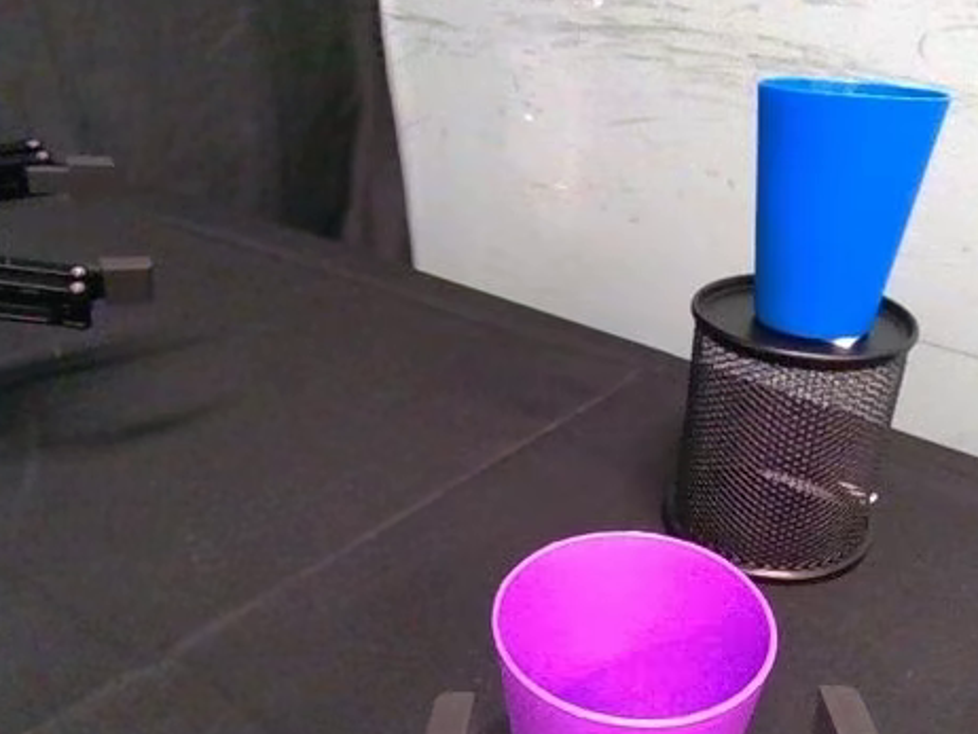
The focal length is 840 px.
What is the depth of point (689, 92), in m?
0.75
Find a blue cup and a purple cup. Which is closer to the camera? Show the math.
Blue cup: at (843, 151), depth ≈ 26.0 cm
Purple cup: at (636, 639), depth ≈ 22.3 cm
Compare the depths: 22.3 < 26.0
Closer to the camera: purple cup
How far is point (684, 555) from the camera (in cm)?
20.6
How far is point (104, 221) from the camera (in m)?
0.72
